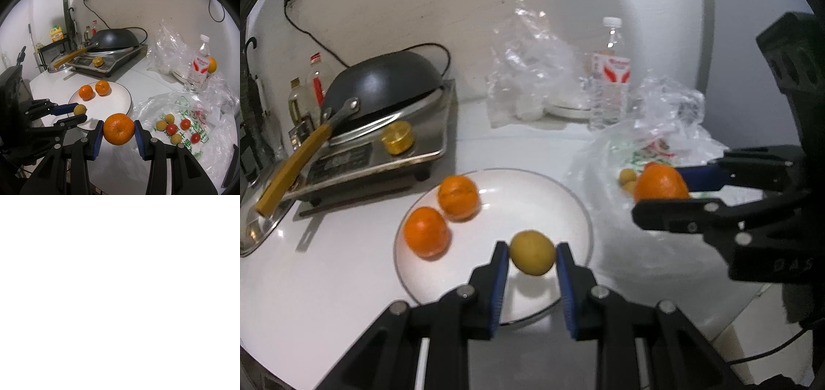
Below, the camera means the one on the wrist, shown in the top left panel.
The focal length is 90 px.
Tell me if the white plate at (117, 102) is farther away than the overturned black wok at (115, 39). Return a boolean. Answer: False
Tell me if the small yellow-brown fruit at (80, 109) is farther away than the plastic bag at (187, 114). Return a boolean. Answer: False
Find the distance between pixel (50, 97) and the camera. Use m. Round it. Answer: 0.32 meters
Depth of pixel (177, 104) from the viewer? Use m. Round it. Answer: 0.22 meters
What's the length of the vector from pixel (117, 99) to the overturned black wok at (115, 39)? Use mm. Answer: 319 millimeters
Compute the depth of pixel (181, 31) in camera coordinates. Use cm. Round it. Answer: 35 centimeters
